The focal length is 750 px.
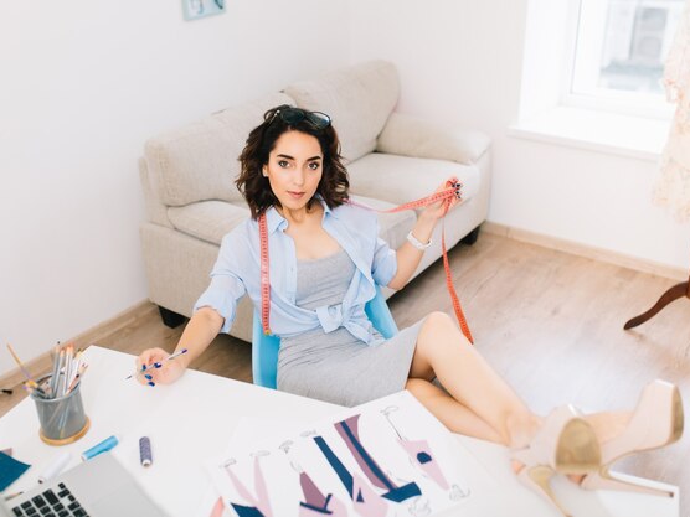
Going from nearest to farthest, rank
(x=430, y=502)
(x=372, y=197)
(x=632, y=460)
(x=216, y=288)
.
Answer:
1. (x=430, y=502)
2. (x=216, y=288)
3. (x=632, y=460)
4. (x=372, y=197)

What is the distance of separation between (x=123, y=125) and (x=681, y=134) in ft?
6.56

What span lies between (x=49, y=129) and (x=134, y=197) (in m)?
0.48

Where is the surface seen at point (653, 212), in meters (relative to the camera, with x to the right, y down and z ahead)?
(1.35, -0.20, 3.29)

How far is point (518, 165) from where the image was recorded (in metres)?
3.62

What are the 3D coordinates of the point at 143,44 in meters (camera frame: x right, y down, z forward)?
(-0.78, -0.83, 2.87)

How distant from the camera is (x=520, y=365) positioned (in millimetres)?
2759

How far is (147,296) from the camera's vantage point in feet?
10.4

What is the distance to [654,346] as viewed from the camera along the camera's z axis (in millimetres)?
2844

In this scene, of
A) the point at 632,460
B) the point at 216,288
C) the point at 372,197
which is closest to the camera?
the point at 216,288

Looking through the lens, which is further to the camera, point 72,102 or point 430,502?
point 72,102

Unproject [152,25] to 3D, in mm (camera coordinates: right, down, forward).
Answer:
(-751, -908, 2889)

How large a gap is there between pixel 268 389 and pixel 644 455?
55.3 inches

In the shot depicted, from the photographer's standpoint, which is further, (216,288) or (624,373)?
(624,373)

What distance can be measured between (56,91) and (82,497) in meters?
1.77

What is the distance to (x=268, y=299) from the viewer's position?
1826mm

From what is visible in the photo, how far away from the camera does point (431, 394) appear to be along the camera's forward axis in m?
1.56

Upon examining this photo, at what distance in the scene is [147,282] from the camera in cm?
312

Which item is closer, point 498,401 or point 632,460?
point 498,401

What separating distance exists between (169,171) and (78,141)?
36 centimetres

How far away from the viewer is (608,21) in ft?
11.9

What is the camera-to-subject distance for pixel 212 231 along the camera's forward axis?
2651 millimetres

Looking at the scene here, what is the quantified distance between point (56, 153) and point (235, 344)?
38.3 inches
